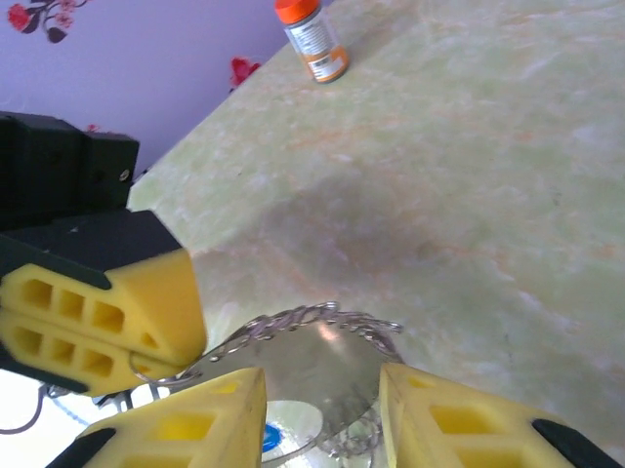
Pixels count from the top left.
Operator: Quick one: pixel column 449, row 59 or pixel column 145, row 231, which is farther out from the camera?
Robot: Pixel column 449, row 59.
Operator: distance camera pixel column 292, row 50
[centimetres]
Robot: Approximately 60.2 cm.
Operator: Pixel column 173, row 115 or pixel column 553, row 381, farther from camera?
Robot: Pixel column 173, row 115.
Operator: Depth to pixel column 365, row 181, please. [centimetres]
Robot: Approximately 38.0 cm.
